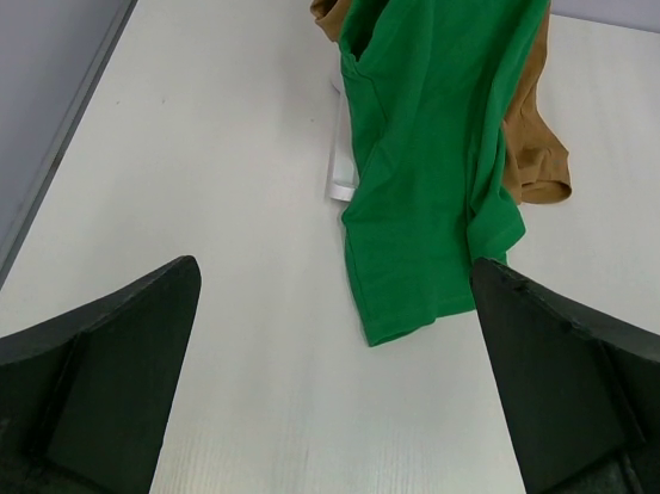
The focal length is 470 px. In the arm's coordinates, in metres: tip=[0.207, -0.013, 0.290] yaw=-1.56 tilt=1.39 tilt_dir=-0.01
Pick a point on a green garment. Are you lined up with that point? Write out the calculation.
Green garment: pixel (448, 10)
Where the gripper would land if lowered straight down: (299, 401)
Offset right in the picture ~ 0.096 m
Offset up in the picture ~ 0.279 m
Picture right, in the arm's axes = (cos(yaw), sin(yaw)) = (cos(-1.56), sin(-1.56)) = (0.011, -1.000)
Picture up, in the arm's axes = (-sin(yaw), cos(yaw)) = (1.000, 0.011)
Move = offset right * picture right + offset up * picture up = 0.096 * (0.011, -1.000) + 0.279 * (1.000, 0.011) = (0.280, -0.093) m
Goal = tip + move = (0.207, -0.013) + (0.280, -0.093) = (0.487, -0.106) m
Distance to move = sqrt(0.280**2 + (-0.093)**2) = 0.295 m
Lined up (within 0.02 m)? 0.295 >= 0.02, so no
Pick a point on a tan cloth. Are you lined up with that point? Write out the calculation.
Tan cloth: pixel (536, 177)
Where the gripper would land if lowered straight down: (299, 401)
Offset right in the picture ~ 0.243 m
Offset up in the picture ~ 0.232 m
Picture right, in the arm's axes = (cos(yaw), sin(yaw)) = (cos(-1.56), sin(-1.56)) = (0.011, -1.000)
Picture up, in the arm's axes = (-sin(yaw), cos(yaw)) = (1.000, 0.011)
Move = offset right * picture right + offset up * picture up = 0.243 * (0.011, -1.000) + 0.232 * (1.000, 0.011) = (0.235, -0.240) m
Goal = tip + move = (0.207, -0.013) + (0.235, -0.240) = (0.442, -0.253) m
Distance to move = sqrt(0.235**2 + (-0.240)**2) = 0.336 m
Lined up (within 0.02 m)? 0.336 >= 0.02, so no
